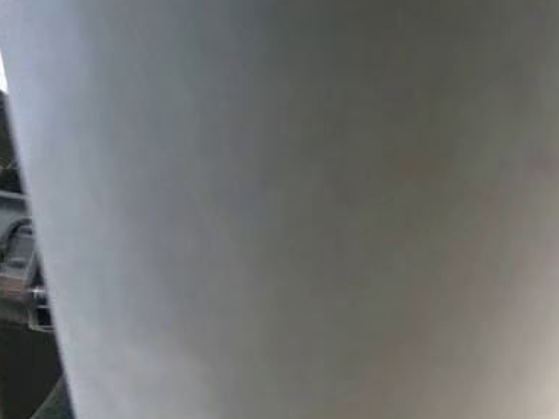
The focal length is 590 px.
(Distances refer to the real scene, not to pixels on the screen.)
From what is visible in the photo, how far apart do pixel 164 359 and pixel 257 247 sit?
17 mm

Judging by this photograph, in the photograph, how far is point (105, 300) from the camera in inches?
2.35

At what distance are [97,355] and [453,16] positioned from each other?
0.158ft

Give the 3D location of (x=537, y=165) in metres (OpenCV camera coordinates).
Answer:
(0.021, -0.004, 0.051)

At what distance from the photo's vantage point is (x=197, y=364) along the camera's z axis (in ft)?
0.19

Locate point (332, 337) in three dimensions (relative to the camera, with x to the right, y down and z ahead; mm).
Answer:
(5, 12, 56)

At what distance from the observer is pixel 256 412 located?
0.197ft

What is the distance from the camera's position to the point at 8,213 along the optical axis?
238 millimetres

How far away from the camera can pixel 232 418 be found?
0.199ft

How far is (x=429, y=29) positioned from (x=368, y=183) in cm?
1.3

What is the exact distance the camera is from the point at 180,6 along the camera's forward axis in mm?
46

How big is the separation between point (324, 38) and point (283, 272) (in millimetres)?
20

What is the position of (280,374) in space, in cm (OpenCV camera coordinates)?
(0.0, 1.6, 5.8)

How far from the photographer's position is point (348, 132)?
0.161ft

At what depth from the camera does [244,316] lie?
0.06 meters

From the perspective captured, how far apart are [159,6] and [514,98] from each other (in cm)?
2.9

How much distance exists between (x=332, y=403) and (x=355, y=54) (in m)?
0.03

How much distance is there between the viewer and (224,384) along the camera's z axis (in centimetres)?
5.9
